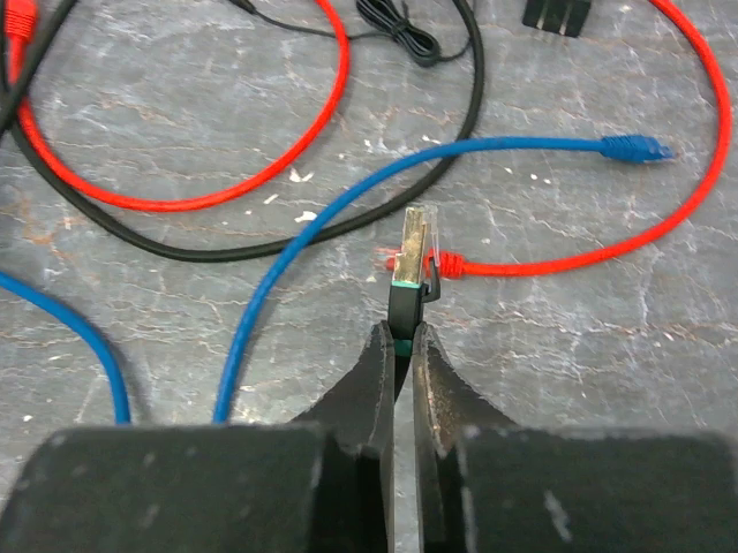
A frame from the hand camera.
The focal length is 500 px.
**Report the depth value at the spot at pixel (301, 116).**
27.6 centimetres

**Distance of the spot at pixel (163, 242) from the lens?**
25.8 centimetres

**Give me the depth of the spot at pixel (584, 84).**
27.0 centimetres

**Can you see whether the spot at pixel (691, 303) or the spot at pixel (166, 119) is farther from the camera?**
the spot at pixel (166, 119)

